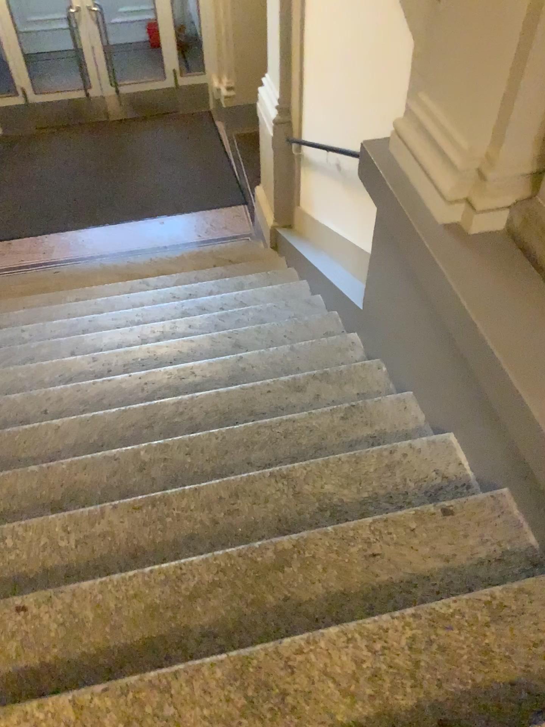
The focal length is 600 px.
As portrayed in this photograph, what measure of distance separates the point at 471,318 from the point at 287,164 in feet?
10.2

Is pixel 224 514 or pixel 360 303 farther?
pixel 360 303

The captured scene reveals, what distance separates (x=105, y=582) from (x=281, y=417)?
1.07 metres

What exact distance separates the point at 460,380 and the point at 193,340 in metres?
1.77

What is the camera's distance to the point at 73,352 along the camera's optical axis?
350cm

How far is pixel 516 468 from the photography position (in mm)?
1852

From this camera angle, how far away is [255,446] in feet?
7.88

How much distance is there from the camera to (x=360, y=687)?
1.40 meters

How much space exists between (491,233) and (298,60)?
8.27 feet

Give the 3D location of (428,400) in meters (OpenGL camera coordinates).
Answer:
(0.63, -0.18, -2.40)

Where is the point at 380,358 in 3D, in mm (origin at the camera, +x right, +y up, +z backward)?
(532, -9, -2930)

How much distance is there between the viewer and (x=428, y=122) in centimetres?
213

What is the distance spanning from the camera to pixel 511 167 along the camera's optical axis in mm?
1905

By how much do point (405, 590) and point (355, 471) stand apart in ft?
1.73

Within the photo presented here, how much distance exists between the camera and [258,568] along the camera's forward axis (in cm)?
174

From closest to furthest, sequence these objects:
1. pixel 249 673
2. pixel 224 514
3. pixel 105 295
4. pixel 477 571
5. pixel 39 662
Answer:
pixel 249 673
pixel 39 662
pixel 477 571
pixel 224 514
pixel 105 295

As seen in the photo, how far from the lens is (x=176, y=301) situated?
4.23m

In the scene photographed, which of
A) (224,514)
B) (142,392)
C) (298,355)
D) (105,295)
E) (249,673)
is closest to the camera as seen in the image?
(249,673)

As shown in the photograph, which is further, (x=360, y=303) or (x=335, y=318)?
(x=335, y=318)

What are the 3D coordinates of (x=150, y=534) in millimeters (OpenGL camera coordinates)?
(-401, -590, -1991)

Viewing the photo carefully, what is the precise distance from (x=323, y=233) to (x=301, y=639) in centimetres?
288

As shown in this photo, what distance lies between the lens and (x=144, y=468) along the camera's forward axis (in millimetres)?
2332

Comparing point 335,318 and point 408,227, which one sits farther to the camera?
point 335,318
